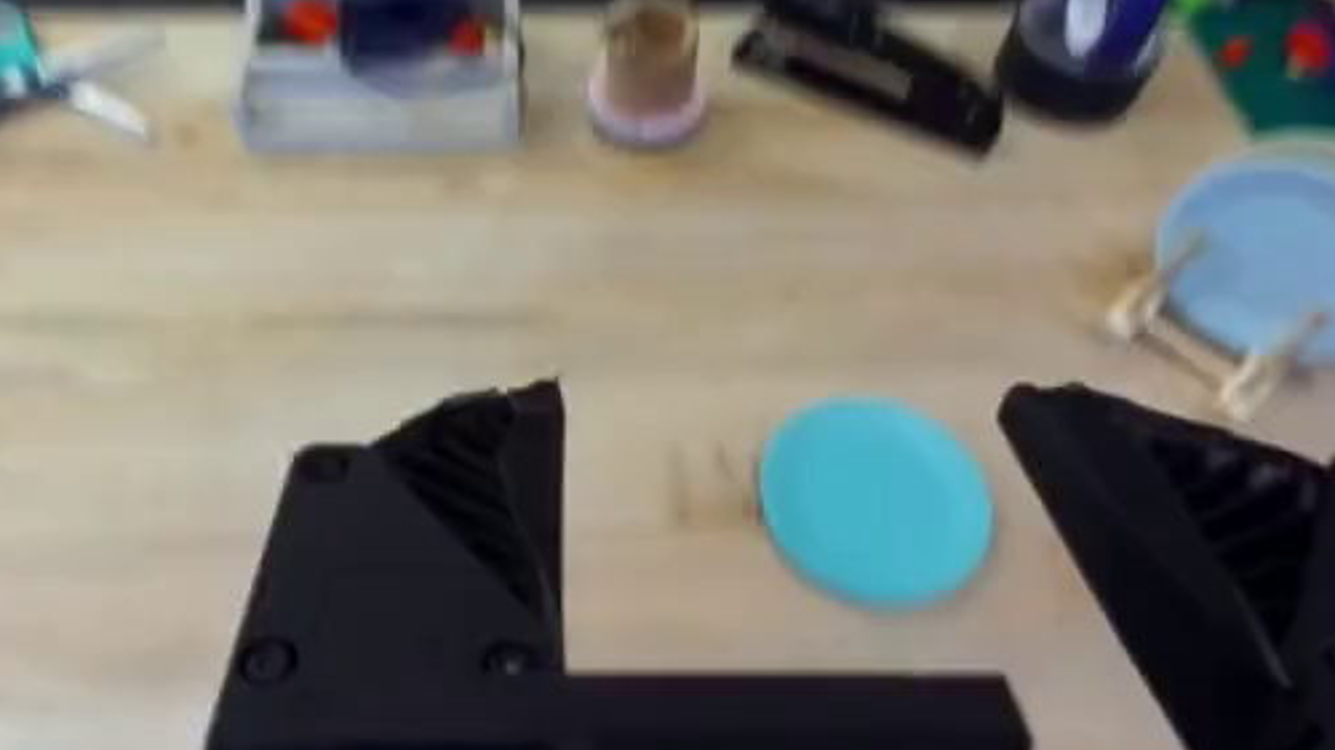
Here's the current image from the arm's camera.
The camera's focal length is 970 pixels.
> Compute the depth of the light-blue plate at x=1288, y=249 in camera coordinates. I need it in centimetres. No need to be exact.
~49 cm
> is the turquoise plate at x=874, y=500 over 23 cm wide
No
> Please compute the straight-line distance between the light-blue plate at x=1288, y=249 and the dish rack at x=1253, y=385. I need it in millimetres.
~76 mm
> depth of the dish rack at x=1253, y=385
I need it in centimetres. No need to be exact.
~52 cm
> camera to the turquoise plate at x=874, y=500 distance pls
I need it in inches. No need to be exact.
~19 in
